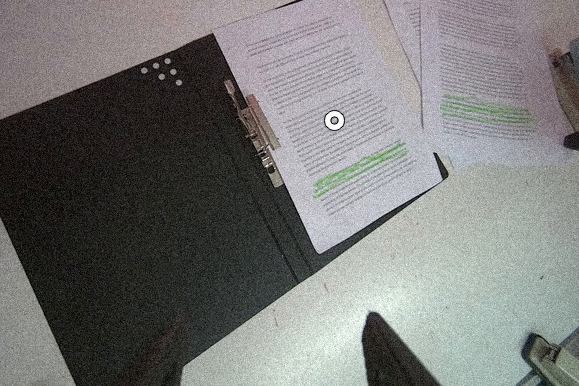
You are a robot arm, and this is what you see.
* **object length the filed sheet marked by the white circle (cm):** 30.0
